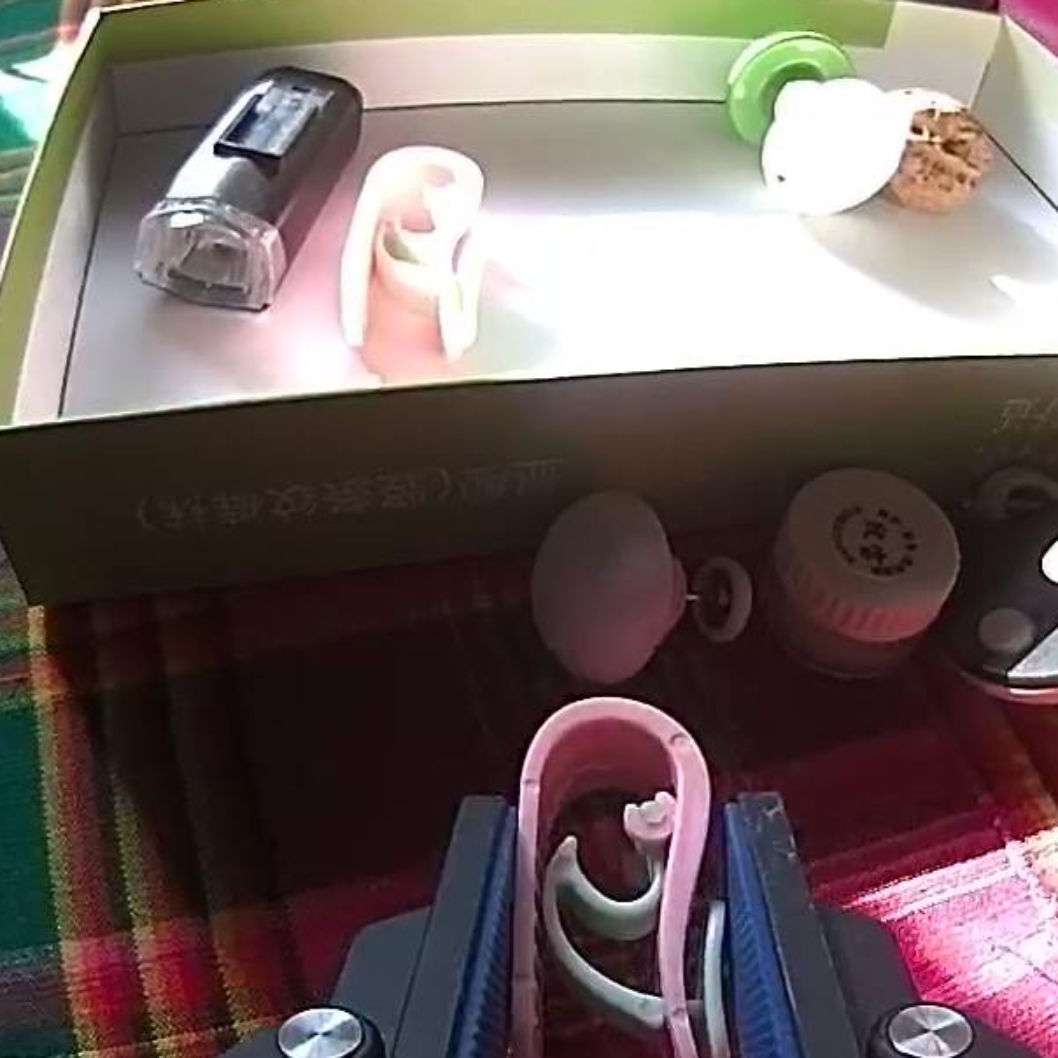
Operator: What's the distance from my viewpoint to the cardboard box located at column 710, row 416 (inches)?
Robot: about 5.8 inches
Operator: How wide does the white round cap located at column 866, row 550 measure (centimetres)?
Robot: about 2.7 centimetres
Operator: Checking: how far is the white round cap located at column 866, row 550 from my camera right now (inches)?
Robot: about 6.0 inches
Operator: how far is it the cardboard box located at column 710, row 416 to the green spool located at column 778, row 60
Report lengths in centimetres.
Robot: about 13.1 centimetres
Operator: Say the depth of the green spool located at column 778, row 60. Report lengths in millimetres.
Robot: about 233 millimetres
